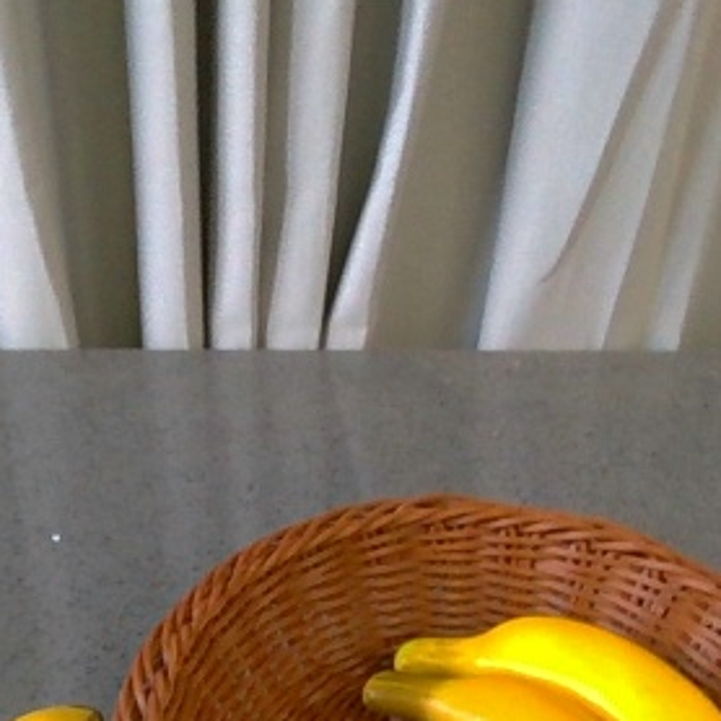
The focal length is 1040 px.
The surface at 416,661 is 0.038 m above the table.
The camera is 0.306 m above the table.
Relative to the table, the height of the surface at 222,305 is 0.031 m.
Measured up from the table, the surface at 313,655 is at 0.029 m.
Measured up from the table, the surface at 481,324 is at 0.015 m.
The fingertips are 0.232 m off the table.
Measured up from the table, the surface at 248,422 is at 0.000 m.
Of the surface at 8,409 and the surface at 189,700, the surface at 8,409 is lower.
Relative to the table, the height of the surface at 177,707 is 0.059 m.
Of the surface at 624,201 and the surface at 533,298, the surface at 533,298 is lower.
